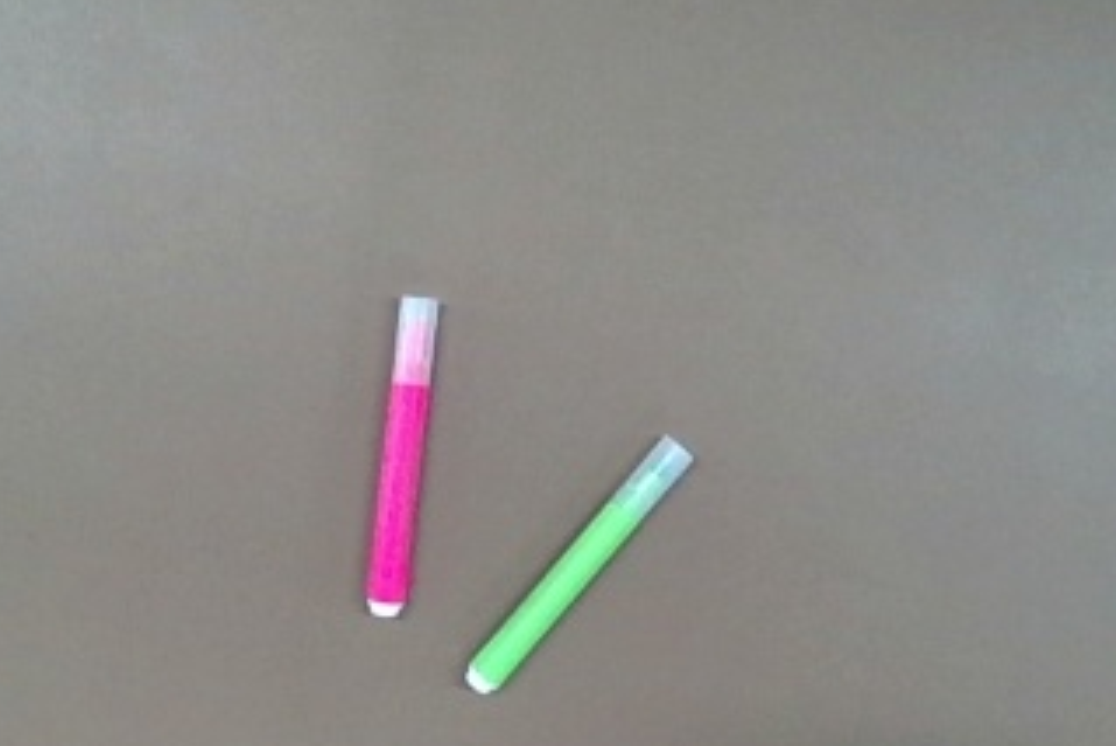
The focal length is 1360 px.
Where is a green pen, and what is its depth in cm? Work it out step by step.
Location: (666, 460)
Edge pixels: (474, 688), (681, 446)
Span in the image = √((681 - 474)² + (688 - 446)²) = 318 px
Physical span ≈ 13.2 cm
Distance from the camera = focal length × physical span / span in the image = 1360 × 13.2 / 318 = 56.5 cm
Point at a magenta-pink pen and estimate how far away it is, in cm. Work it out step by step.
Location: (418, 313)
Edge pixels: (385, 616), (420, 295)
Span in the image = √((420 - 385)² + (616 - 295)²) = 323 px
Physical span ≈ 13.3 cm
Distance from the camera = focal length × physical span / span in the image = 1360 × 13.3 / 323 = 56.0 cm
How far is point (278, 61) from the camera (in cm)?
54.7
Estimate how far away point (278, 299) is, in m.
0.56
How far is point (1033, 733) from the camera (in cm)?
58.3
